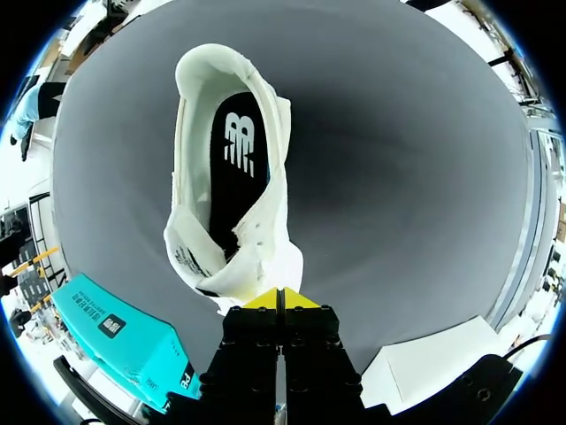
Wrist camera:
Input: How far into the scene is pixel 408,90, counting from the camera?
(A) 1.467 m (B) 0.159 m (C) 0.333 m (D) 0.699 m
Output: (B) 0.159 m
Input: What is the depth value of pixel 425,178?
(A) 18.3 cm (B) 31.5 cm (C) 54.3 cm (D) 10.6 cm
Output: (A) 18.3 cm
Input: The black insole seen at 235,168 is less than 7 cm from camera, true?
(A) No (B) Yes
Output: (A) No
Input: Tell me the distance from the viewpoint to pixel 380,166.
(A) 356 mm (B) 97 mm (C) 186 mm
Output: (C) 186 mm
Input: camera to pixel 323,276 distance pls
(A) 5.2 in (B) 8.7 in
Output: (B) 8.7 in
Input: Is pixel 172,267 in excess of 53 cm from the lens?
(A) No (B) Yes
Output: (A) No
